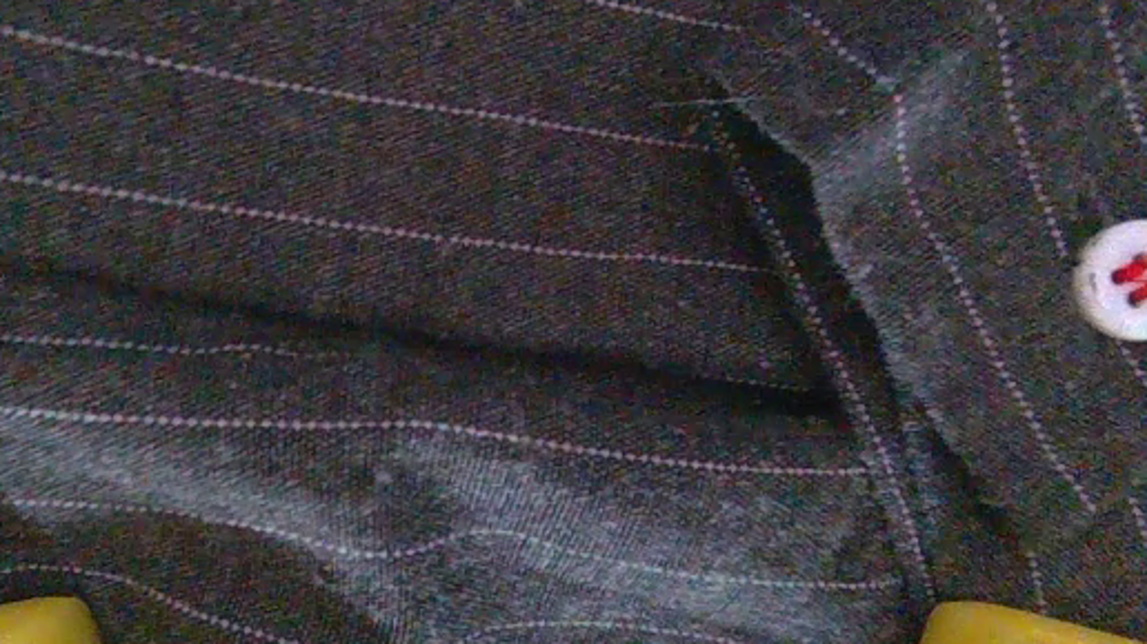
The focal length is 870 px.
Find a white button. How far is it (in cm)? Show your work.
Position in the image: (1139, 278)
Edge pixels: (1141, 220), (1141, 340)
Apparent size = 340 - 220 = 120 px
Real size ≈ 1.2 cm
Distance = focal length · real size / apparent size = 870 · 1.2 / 120 = 8.7 cm
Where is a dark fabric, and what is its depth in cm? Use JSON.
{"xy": [479, 285], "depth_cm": 8.9}
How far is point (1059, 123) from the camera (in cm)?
8.5
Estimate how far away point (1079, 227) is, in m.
0.09
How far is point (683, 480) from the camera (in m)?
0.09
